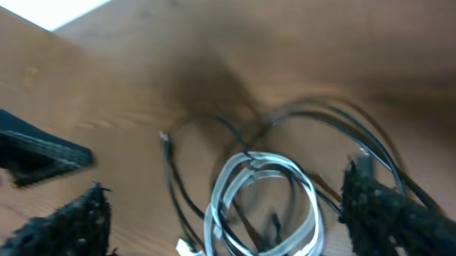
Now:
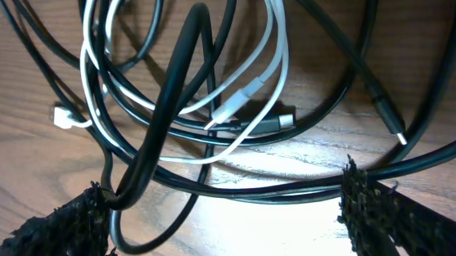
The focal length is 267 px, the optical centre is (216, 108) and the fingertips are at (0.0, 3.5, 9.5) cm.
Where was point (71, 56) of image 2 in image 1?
[198, 210]
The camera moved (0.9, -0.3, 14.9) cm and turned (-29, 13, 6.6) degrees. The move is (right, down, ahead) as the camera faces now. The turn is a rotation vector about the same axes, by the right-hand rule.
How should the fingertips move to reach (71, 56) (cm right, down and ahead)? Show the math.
Same point in image 1: (198, 210)
Lens distortion: small
With the camera's turn undone = (198, 210) rotated by (29, -13, -6.6) degrees = (141, 76)
Shift in x = 141 - 71 = 70 px
Pixels from centre = 141 - 216 = -75 px
Depth = (focal length × move right - pixels from centre × move ahead) / shift = (267 × 0.9 - (-75) × 14.9) / 70 = (240.3 - (-1117.5)) / 70 = 1357.8 / 70 = 19.4 cm
Right of the camera = (x - centre x) × depth / focal length = (71 - 216) × 19.4 / 267 = -10.5 cm
Down from the camera = (y - centre y) × depth / focal length = (56 - 108) × 19.4 / 267 = -3.8 cm
Offset = (right, down, depth) - fingertips = (-10.5, -3.8, 19.4) - (0.0, 3.5, 9.5) = (-10.5, -7.3, 9.9) cm
Would the fingertips close on that exact spot? no
